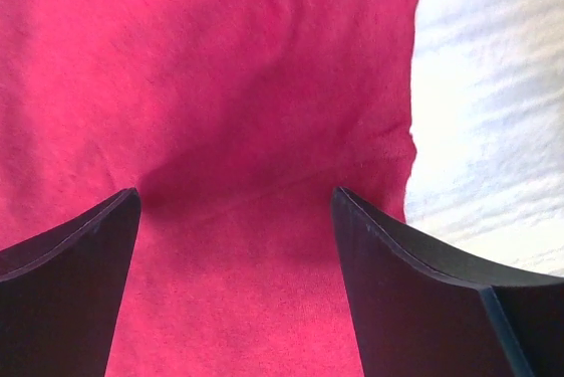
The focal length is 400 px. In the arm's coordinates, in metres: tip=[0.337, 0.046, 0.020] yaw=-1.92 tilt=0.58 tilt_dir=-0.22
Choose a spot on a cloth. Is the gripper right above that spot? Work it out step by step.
Cloth: at (208, 55)
Going straight down, the gripper lands at: (235, 192)
Error right in the picture ≈ -0.008 m
Error up in the picture ≈ 0.052 m
Picture right, in the arm's axes = (cos(yaw), sin(yaw)) = (cos(-1.92), sin(-1.92)) = (-0.342, -0.940)
Picture up, in the arm's axes = (-sin(yaw), cos(yaw)) = (0.940, -0.342)
Move = error right × picture right + error up × picture up = -0.008 × (-0.342, -0.940) + 0.052 × (0.940, -0.342) = (0.052, -0.010) m
New position = tip + move = (0.337, 0.046) + (0.052, -0.010) = (0.389, 0.036) m
Length of the move = √(0.052² + (-0.010)²) = 0.053 m
Lined up (within 0.02 m)? 0.053 ≥ 0.02, so no
